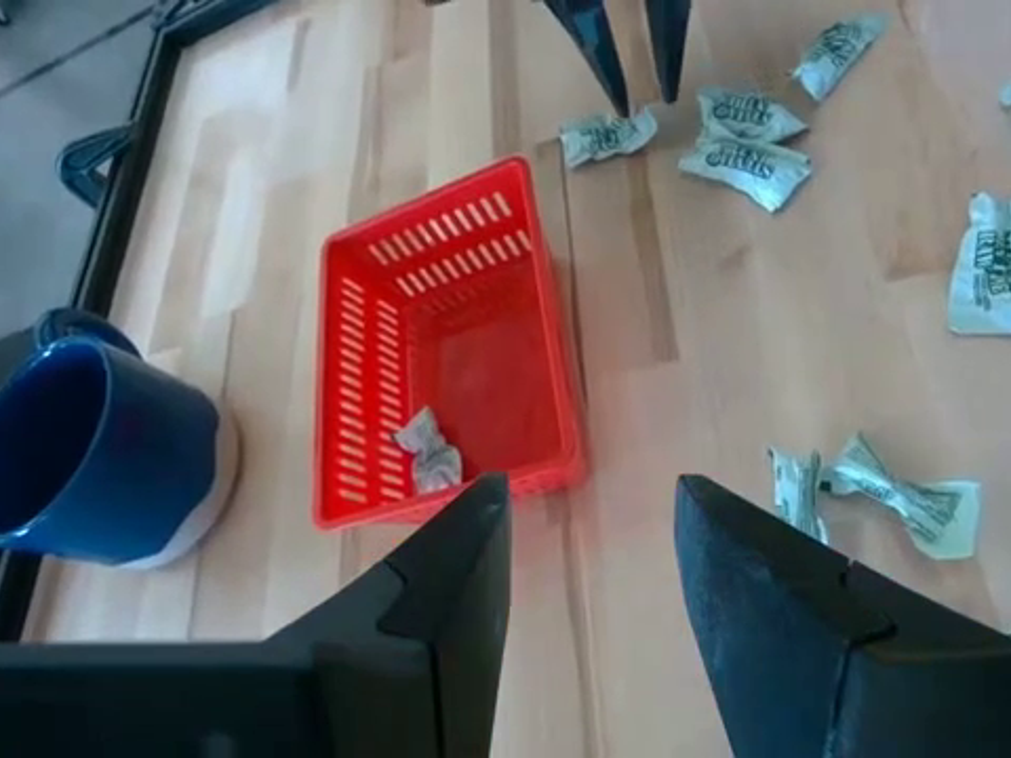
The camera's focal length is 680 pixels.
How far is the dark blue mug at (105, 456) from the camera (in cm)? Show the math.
True span: about 9.6 cm
Opposite edges: (50, 552), (156, 371)
Span in pixels = sqrt((156 - 50)^2 + (552 - 371)^2) = 210 px
Depth = focal length * true span / span in pixels = 680 * 9.6 / 210 = 31.1 cm
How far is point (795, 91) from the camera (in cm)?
32.9
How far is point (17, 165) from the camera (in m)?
2.68
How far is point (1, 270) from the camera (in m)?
2.40
